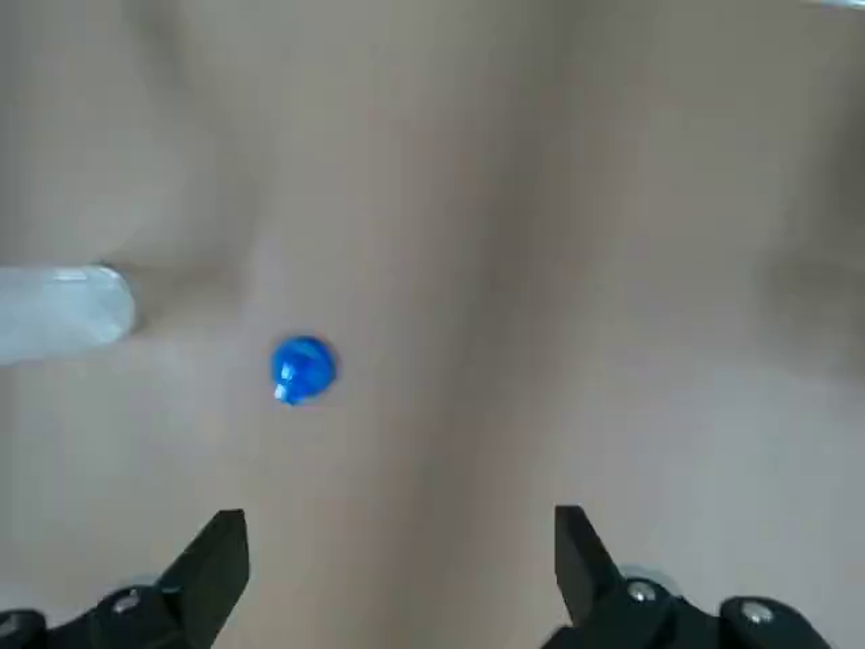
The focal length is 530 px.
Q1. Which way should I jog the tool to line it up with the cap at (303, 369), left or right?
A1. left

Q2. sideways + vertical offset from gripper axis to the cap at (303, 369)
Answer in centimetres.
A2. 12.7 centimetres to the left, then 3.4 centimetres down

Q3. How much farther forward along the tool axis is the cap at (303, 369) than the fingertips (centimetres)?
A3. 38.1 centimetres

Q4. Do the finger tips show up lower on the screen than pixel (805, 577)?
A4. no

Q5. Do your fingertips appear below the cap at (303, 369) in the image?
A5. yes

